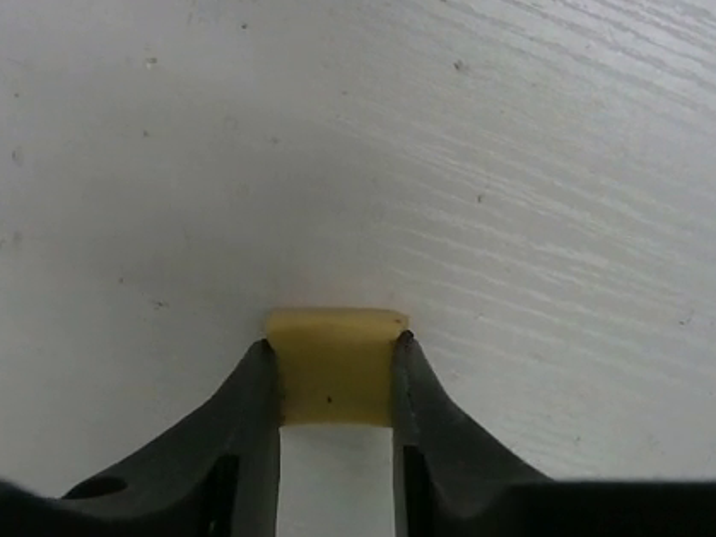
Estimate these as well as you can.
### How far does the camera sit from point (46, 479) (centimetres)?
17 centimetres

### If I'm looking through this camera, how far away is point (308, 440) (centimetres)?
16 centimetres

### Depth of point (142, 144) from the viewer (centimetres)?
15 centimetres

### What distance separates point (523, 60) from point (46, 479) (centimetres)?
15 centimetres

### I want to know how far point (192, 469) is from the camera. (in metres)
0.08 metres

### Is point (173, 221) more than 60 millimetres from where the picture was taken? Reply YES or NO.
YES

